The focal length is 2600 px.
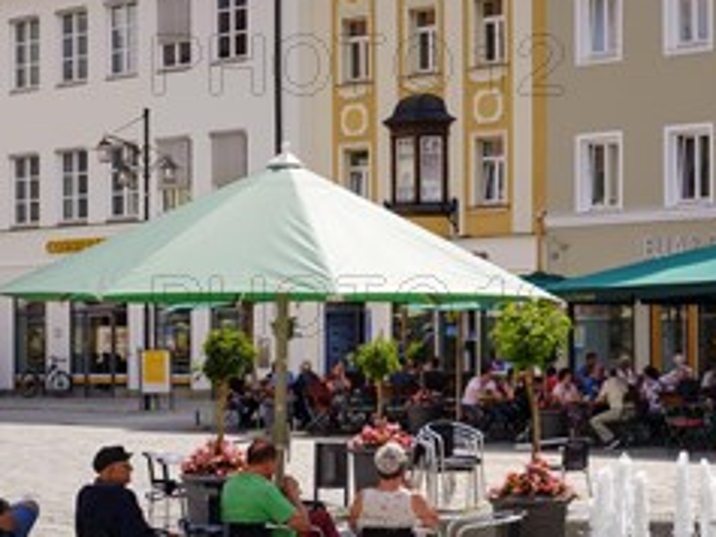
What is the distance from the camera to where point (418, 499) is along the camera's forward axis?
52.2 ft

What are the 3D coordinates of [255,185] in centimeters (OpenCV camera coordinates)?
(-74, -60, 1876)

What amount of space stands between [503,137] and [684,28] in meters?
4.69

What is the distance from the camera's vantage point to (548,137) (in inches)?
1865

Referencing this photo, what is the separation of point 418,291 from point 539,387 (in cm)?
1978

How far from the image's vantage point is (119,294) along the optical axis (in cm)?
1734

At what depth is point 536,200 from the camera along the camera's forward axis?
47.6m

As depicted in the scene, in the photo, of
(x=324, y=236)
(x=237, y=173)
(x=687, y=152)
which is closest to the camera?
(x=324, y=236)

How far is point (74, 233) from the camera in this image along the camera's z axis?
57.6m

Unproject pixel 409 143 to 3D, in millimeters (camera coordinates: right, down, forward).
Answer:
(976, -2385, 49345)

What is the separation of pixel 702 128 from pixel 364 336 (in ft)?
30.1

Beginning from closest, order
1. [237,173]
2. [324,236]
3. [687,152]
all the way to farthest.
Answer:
[324,236] < [687,152] < [237,173]

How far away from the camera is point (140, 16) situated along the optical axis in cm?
5602

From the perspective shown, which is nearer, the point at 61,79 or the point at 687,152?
the point at 687,152

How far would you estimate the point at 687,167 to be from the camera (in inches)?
1776

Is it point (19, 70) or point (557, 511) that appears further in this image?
point (19, 70)

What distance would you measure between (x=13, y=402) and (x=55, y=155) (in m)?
6.50

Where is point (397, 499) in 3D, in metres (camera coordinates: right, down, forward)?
(0.24, 1.39, 15.74)

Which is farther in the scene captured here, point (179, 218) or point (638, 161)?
point (638, 161)

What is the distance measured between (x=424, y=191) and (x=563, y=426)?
14757mm

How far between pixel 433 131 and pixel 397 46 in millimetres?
2367

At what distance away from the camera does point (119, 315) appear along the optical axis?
56552 mm

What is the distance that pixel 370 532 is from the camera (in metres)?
15.3
